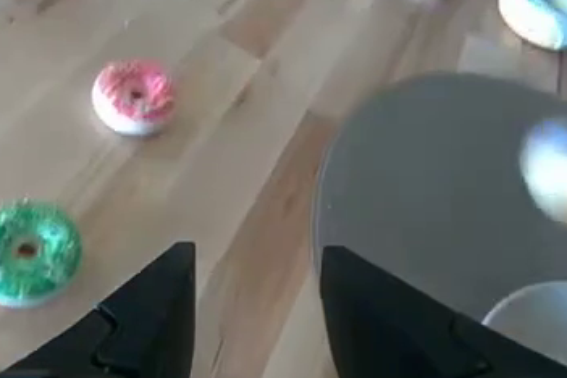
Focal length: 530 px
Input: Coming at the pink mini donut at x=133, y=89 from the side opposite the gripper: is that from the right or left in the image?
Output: left
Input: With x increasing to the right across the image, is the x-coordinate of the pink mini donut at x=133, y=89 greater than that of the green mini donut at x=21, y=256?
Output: yes
